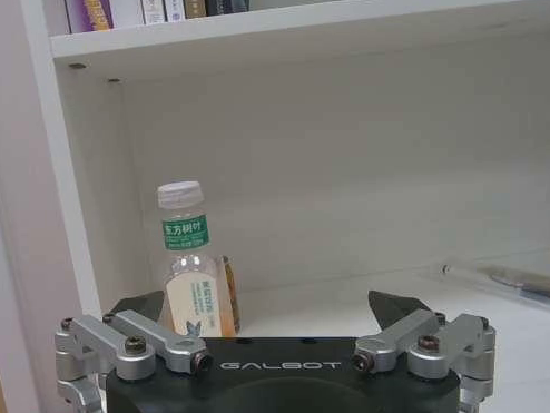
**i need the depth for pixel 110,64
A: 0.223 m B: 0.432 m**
B

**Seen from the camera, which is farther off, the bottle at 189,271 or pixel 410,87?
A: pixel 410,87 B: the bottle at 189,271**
A

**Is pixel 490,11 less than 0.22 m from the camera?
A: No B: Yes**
A

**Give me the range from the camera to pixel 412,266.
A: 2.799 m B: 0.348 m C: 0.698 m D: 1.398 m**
C

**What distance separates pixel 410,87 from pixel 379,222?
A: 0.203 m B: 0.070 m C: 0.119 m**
A

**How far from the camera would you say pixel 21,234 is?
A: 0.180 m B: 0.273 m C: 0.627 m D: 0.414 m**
C

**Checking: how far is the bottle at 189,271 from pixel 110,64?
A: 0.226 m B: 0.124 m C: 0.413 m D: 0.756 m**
A

